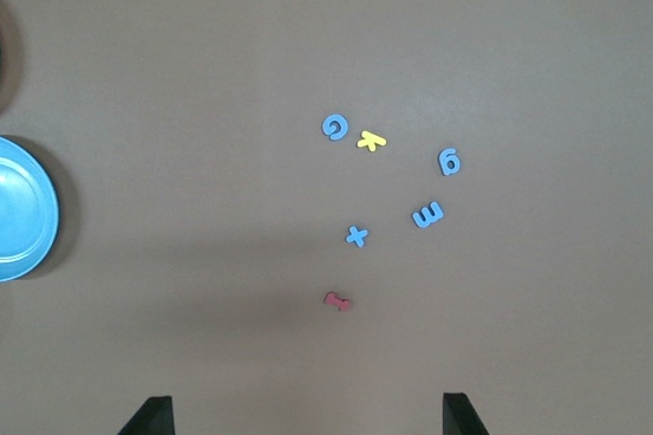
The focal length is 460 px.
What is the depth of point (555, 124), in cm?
58.8
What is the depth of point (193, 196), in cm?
61.3
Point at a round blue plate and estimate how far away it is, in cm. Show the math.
Pixel: (8, 213)
Opposite edges: (8, 141), (8, 279)
Size in the image = 279 - 141 = 138 px
Actual size ≈ 18.4 cm
Depth = focal length × actual size / size in the image = 460 × 18.4 / 138 = 61.3 cm
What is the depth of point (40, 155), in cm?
60.8
